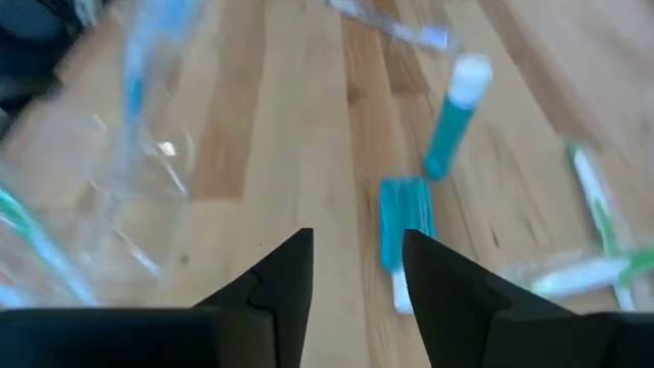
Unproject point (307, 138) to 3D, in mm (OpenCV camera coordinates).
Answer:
(-18, -41, 291)

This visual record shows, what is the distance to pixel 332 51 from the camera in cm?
36.9

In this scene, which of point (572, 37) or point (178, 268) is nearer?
point (178, 268)

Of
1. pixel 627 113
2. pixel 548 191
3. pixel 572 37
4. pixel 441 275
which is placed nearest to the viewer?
pixel 441 275

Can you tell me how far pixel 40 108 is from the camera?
1.094ft

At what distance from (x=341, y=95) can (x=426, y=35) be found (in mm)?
140

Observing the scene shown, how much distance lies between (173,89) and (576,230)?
37.4cm

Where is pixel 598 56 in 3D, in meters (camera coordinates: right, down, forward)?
(0.279, -0.132, 0.339)

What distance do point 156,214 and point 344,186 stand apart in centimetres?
14.5

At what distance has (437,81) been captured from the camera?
0.33m

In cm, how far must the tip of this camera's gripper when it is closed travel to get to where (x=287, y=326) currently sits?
4.6

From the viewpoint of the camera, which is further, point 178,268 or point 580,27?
point 580,27

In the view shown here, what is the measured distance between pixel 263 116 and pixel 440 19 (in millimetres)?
252

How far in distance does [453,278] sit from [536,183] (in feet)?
0.74

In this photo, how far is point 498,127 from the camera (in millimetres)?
288

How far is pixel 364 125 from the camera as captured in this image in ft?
0.98

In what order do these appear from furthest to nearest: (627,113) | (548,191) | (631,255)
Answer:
1. (627,113)
2. (548,191)
3. (631,255)

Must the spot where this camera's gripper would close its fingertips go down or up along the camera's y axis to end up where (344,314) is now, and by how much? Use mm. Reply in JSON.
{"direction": "down", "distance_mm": 60}

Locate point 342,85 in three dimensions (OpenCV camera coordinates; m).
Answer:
(0.016, -0.100, 0.332)

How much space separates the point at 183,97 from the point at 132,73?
0.08m

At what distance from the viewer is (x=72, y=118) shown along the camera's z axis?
1.060 ft

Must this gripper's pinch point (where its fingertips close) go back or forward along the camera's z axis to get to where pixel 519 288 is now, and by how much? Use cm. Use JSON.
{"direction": "back", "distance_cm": 4.2}

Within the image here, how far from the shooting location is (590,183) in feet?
0.79

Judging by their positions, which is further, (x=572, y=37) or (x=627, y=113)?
(x=572, y=37)

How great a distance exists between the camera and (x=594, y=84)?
1.032 feet

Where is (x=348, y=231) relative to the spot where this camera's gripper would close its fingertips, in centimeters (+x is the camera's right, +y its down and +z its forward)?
(0.5, 1.4, 12.6)

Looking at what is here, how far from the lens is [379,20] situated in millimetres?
399
